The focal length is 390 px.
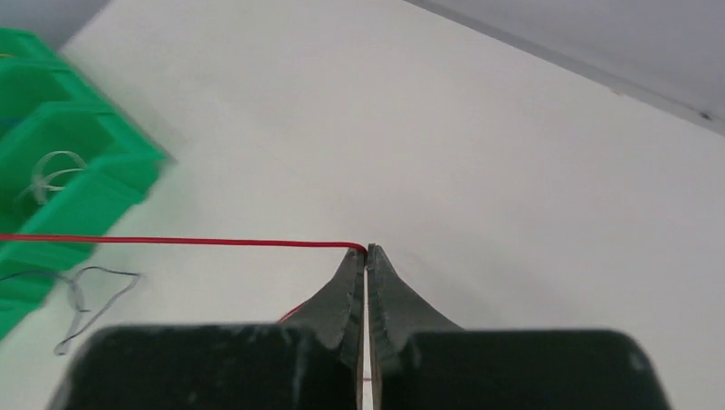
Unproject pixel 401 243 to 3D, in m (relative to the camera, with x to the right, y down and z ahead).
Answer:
(0.037, 0.037, 0.374)

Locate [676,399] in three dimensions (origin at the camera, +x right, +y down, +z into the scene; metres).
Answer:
(0.234, 0.145, 0.282)

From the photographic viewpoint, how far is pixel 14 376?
417 mm

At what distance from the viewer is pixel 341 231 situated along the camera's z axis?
0.392m

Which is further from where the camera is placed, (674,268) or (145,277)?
(145,277)

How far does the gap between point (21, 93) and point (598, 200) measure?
68.8 centimetres

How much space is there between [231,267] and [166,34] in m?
0.374

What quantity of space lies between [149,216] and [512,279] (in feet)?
1.301

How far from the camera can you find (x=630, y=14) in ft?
1.116

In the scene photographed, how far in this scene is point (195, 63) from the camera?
52.8 cm

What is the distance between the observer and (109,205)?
0.437 metres

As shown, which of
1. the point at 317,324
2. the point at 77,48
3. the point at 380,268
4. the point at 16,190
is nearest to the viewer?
the point at 317,324

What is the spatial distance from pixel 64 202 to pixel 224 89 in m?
0.217

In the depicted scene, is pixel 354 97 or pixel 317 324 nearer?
pixel 317 324

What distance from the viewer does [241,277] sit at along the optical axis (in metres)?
0.399

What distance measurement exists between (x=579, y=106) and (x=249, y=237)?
361 millimetres

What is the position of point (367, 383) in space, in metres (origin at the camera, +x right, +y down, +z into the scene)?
(0.001, 0.034, 0.073)

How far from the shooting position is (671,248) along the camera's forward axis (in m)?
0.318

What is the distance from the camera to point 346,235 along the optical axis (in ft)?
1.278

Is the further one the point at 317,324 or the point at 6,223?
the point at 6,223

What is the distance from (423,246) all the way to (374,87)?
19.5 cm

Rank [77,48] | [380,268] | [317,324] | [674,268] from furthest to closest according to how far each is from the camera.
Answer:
[77,48]
[674,268]
[380,268]
[317,324]

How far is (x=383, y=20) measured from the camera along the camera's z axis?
1.575 feet
